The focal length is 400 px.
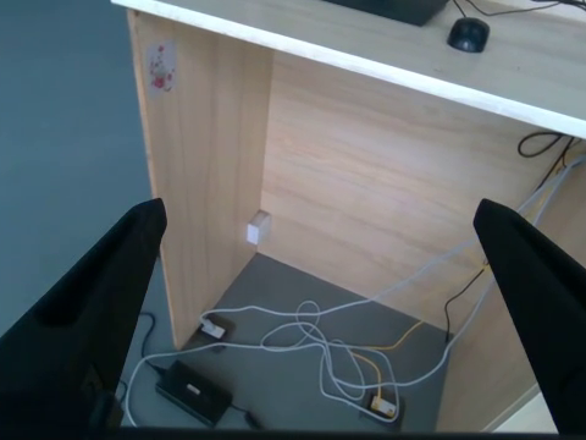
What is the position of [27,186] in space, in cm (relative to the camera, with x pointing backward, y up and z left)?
(-172.2, 14.7, 116.2)

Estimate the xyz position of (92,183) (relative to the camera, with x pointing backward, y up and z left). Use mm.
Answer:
(-1739, 159, 884)

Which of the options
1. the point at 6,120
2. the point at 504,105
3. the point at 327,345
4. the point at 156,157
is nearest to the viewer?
the point at 504,105

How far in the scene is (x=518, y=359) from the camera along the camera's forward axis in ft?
2.731

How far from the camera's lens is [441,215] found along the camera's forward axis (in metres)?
1.132

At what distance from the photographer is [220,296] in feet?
4.500

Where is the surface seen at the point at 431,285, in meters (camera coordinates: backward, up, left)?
(-1.278, -0.211, -0.449)

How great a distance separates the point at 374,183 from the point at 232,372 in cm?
71.5

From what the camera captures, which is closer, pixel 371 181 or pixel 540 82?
pixel 540 82

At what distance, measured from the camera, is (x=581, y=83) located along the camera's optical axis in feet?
1.648

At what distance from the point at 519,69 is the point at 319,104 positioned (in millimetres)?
619

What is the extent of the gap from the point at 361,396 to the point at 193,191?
79.1 centimetres

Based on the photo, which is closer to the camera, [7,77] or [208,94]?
[208,94]

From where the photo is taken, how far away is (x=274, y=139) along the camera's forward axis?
119.0cm

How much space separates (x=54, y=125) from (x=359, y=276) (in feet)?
5.547

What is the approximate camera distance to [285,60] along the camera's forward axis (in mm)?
1034

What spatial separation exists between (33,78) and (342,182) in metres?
1.942

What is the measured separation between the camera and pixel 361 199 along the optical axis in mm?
1204

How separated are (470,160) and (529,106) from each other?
0.602 meters

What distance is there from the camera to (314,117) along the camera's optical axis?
1.102 metres

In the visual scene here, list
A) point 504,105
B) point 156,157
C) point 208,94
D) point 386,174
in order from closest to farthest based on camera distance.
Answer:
point 504,105 → point 156,157 → point 208,94 → point 386,174

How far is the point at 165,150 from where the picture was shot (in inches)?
28.45

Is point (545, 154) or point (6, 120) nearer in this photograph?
point (545, 154)
